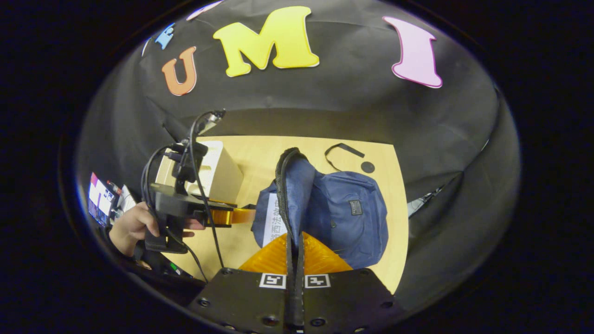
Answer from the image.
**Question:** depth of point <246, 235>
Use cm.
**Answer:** 43.0 centimeters

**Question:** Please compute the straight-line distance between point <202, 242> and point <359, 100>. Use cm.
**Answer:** 80.7 centimeters

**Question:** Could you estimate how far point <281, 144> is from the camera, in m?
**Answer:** 0.665 meters

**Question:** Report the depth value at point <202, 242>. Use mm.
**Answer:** 421 millimeters

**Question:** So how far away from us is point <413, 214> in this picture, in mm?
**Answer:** 829 millimeters

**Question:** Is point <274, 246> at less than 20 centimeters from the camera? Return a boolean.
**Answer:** true

